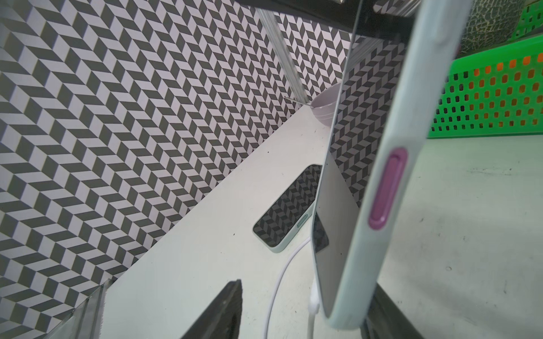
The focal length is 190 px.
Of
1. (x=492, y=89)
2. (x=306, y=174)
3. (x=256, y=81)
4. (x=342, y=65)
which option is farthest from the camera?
(x=256, y=81)

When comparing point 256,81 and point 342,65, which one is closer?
point 342,65

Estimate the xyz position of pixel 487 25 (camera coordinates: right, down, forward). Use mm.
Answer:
(232, -157, 212)

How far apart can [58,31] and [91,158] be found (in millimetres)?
213

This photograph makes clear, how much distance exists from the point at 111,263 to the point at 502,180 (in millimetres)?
663

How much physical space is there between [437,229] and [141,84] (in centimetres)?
56.2

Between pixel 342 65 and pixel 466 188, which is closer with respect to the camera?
pixel 466 188

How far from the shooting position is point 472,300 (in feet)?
0.407

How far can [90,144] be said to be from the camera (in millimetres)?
385

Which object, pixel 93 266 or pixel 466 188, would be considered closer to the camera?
pixel 466 188

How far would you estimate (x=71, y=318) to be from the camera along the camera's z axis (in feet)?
1.270

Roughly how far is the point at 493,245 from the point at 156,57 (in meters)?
0.605

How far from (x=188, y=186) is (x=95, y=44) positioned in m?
0.322

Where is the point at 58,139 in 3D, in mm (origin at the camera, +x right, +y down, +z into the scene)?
(-419, -62, 359)

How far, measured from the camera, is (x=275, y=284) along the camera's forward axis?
21.3 centimetres

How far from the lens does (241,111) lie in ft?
1.877

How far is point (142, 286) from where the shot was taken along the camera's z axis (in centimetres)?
34.4

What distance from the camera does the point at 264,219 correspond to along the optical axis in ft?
0.934

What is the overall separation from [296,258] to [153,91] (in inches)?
18.19

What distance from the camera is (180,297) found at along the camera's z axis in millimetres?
278

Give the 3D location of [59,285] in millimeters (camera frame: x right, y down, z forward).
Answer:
(-447, 209, 384)

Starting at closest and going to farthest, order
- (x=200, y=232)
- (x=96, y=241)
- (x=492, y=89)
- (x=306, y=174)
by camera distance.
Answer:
(x=492, y=89), (x=306, y=174), (x=200, y=232), (x=96, y=241)

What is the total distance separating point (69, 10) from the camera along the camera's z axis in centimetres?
34.6
